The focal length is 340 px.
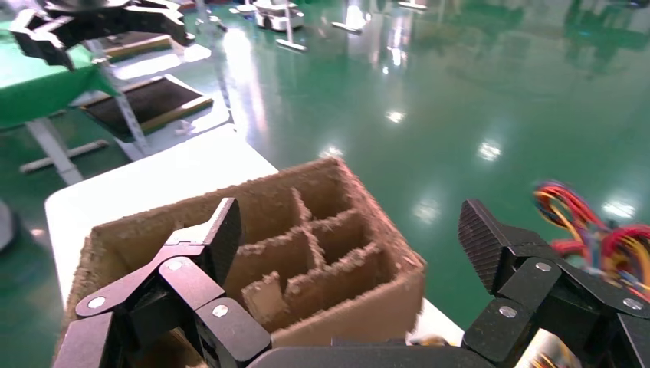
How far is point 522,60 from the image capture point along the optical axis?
3397 millimetres

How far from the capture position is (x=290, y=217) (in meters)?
0.605

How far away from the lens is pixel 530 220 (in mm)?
1712

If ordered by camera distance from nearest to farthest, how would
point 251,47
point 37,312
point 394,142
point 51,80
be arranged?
point 51,80 < point 37,312 < point 394,142 < point 251,47

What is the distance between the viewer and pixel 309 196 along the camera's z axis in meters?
0.594

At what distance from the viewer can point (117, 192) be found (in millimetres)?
971

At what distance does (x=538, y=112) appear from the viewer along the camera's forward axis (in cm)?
256.5

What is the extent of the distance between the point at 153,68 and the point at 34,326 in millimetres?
1196

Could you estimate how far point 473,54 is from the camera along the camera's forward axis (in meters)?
3.548

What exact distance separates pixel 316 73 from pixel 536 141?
6.639 ft

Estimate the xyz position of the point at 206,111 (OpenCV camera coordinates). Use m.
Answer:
(-0.694, -0.439, 1.915)

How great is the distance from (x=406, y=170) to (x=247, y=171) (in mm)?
1273

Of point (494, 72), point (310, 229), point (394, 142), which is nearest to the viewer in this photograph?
point (310, 229)

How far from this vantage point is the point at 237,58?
3.749 m

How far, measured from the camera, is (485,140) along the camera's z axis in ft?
7.516

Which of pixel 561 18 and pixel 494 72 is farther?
pixel 561 18

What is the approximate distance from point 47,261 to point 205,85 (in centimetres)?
185.8

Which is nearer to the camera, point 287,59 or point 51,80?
point 51,80

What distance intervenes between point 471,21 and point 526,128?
286.1 centimetres

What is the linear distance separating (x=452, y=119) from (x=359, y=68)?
4.123ft

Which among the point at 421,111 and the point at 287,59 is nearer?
the point at 421,111

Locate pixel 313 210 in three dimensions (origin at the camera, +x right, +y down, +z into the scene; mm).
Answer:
(-26, 41, 606)

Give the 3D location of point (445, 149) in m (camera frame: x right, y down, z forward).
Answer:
(0.791, -0.260, 2.233)
